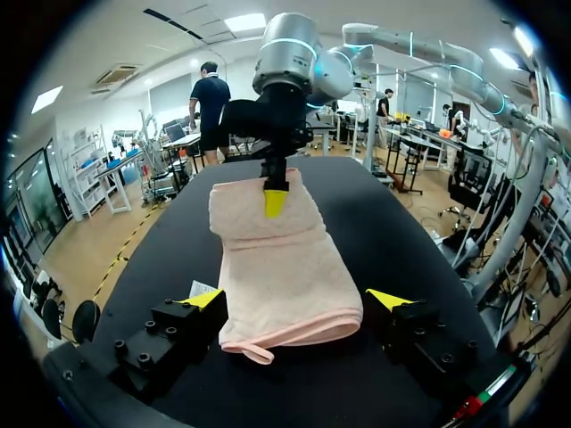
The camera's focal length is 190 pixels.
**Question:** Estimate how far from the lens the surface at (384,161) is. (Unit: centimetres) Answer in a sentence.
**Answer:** The depth of the surface at (384,161) is 282.8 cm.

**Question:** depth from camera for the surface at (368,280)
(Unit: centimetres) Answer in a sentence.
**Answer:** From the lens, the surface at (368,280) is about 27.0 cm away.

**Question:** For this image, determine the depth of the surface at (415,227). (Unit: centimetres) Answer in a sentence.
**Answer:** The surface at (415,227) sits 37.4 cm from the camera.

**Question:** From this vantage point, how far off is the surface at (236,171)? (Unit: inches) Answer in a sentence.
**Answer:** From the viewpoint of this photo, the surface at (236,171) is 26.6 in away.

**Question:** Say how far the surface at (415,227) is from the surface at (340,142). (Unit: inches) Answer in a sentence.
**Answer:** Taking depth into account, the surface at (415,227) and the surface at (340,142) are 148.8 in apart.

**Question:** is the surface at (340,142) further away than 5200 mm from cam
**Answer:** No

